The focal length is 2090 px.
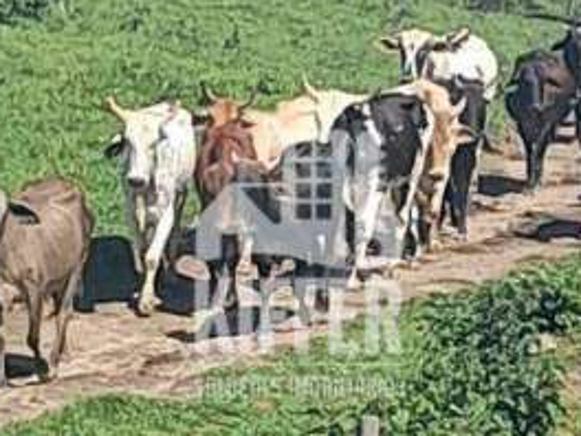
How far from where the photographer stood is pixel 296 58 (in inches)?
1274

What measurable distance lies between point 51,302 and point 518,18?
28151 mm

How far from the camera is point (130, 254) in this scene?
20.5 meters

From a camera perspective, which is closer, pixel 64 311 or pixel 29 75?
pixel 64 311

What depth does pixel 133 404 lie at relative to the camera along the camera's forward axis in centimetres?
1559

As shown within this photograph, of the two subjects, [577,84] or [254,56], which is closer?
[577,84]

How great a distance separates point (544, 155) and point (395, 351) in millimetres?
10802

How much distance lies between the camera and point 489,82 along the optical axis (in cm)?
2815

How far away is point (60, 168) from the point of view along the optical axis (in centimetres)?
2254

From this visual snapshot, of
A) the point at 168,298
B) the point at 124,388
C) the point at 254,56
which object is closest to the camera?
the point at 124,388

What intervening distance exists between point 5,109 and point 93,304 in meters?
6.10

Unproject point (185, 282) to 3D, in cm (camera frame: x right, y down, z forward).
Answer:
(-101, 63, 2011)

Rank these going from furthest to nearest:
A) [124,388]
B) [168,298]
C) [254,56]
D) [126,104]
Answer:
[254,56]
[126,104]
[168,298]
[124,388]

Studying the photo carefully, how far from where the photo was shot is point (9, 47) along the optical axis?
1115 inches

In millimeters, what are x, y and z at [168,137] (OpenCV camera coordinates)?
(-1110, -730, 18972)

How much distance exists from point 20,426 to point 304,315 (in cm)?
434

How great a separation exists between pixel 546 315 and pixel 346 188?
11.9 ft

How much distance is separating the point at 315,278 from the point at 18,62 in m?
9.03

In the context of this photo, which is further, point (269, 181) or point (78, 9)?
point (78, 9)

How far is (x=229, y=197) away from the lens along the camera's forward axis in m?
18.5

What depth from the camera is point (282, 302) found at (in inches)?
768

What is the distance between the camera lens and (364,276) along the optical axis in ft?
67.3

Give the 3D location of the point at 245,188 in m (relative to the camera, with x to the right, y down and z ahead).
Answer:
(-0.40, -0.26, 18.47)
